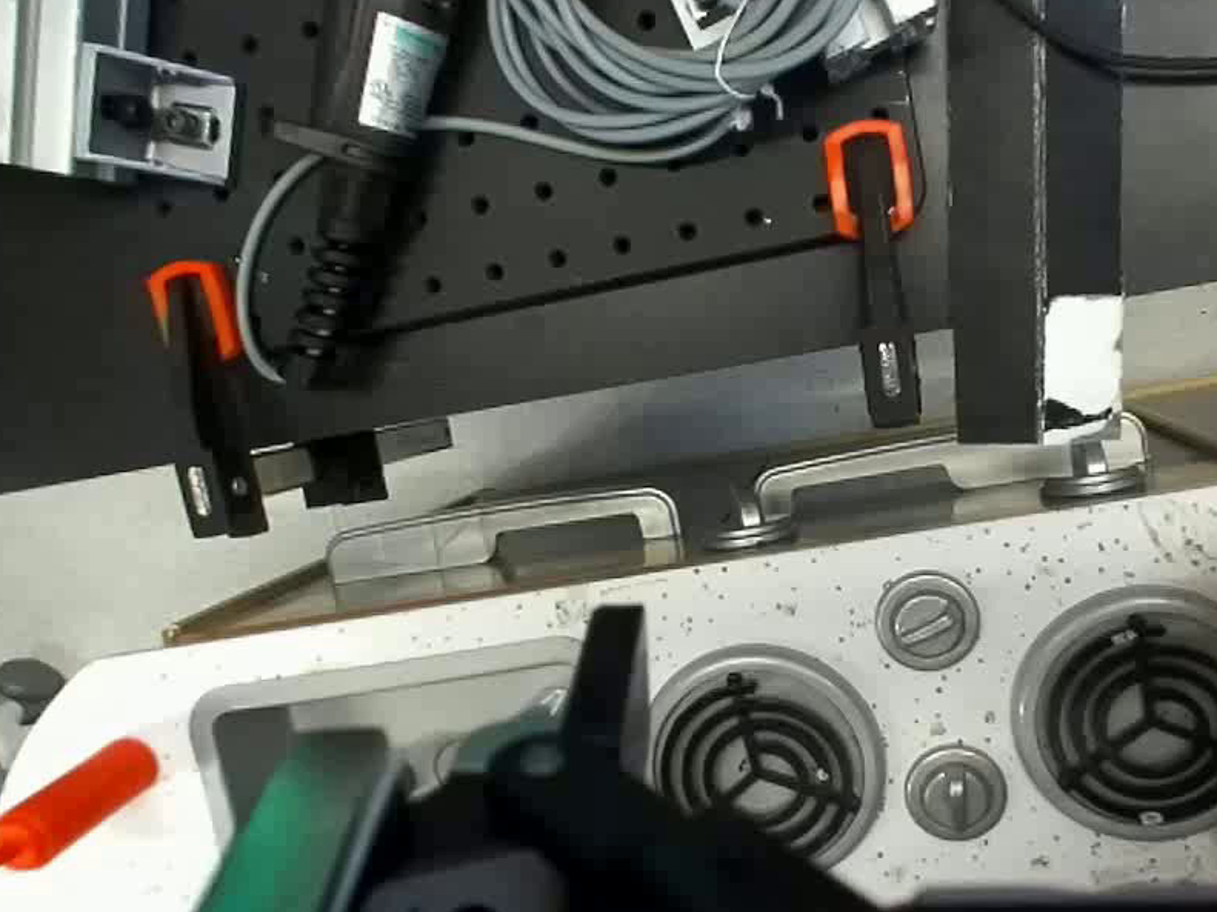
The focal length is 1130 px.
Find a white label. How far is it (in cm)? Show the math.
Pixel: (406, 49)
Opposite edges: (383, 129), (414, 23)
Span in pixels = √((414 − 383)² + (129 − 23)²) = 110 px
Actual span ≈ 3.8 cm
Distance from the camera = focal length × actual span / span in pixels = 1130 × 3.8 / 110 = 39.0 cm
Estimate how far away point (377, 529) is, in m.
0.73
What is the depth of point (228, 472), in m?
0.43
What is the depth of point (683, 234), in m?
0.43
